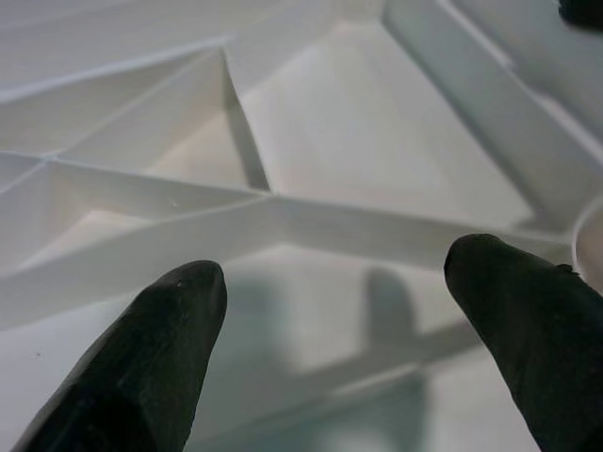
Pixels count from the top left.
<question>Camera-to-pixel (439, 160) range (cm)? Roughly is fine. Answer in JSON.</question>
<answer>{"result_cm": 17}</answer>
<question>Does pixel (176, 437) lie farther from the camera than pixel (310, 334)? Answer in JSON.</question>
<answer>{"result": false}</answer>
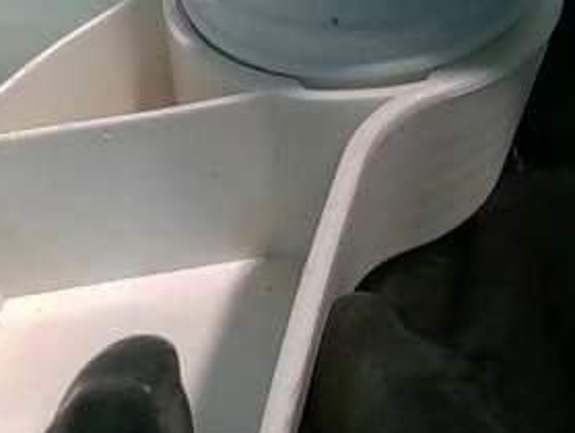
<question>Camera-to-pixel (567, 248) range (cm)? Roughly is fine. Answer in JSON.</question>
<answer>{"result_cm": 12}</answer>
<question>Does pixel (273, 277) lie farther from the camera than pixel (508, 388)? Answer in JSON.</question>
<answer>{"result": true}</answer>
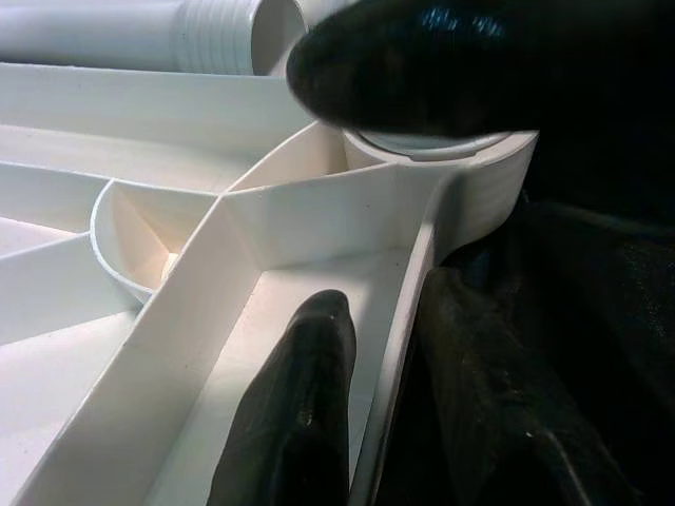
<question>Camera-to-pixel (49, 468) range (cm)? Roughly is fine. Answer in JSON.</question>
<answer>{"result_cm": 8}</answer>
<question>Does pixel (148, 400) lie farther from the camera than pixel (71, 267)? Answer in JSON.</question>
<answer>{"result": false}</answer>
